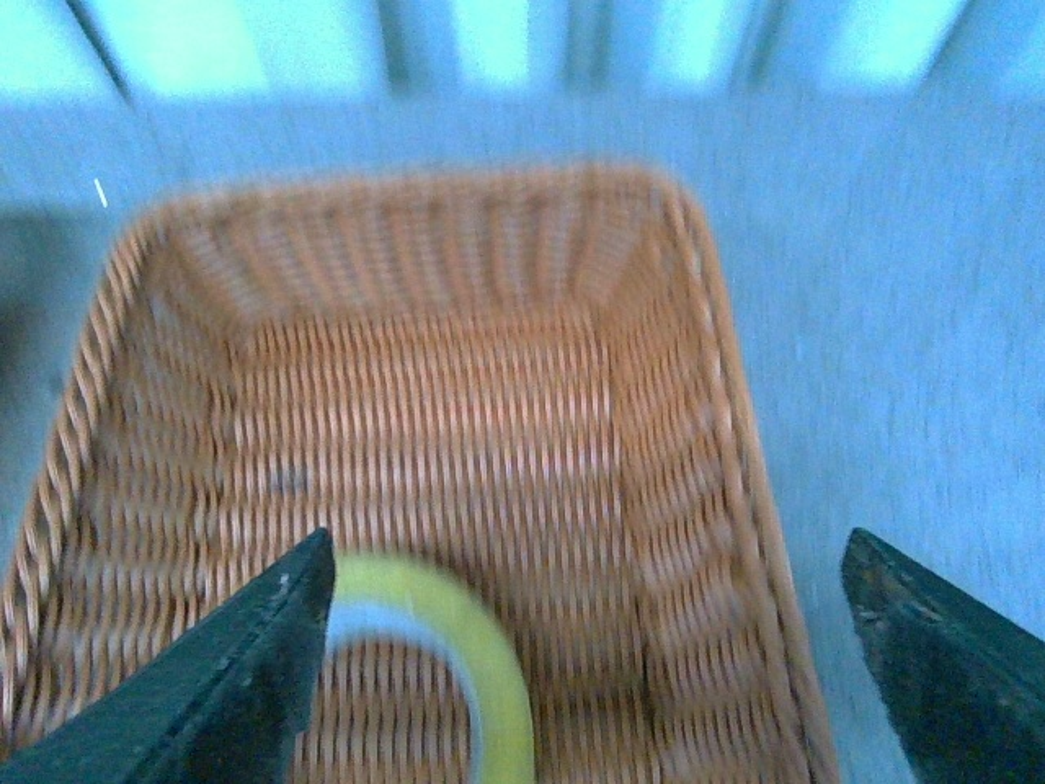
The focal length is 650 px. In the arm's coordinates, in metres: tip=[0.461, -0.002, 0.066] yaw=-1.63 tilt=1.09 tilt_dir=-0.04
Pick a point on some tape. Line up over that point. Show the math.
Tape: pixel (490, 670)
Where the gripper would land: (561, 694)
Gap right in the picture ≈ -0.021 m
Gap up in the picture ≈ 0.000 m
Picture right, in the arm's axes = (cos(yaw), sin(yaw)) = (cos(-1.63), sin(-1.63)) = (-0.059, -0.998)
Picture up, in the arm's axes = (-sin(yaw), cos(yaw)) = (0.998, -0.059)
Move = gap right × picture right + gap up × picture up = -0.021 × (-0.059, -0.998) + 0.000 × (0.998, -0.059) = (0.001, 0.021) m
New position = tip + move = (0.461, -0.002) + (0.001, 0.021) = (0.462, 0.019) m
Length of the move = √(0.001² + 0.021²) = 0.021 m
Lined up before moving (within 0.02 m)? 0.021 ≥ 0.02, so no
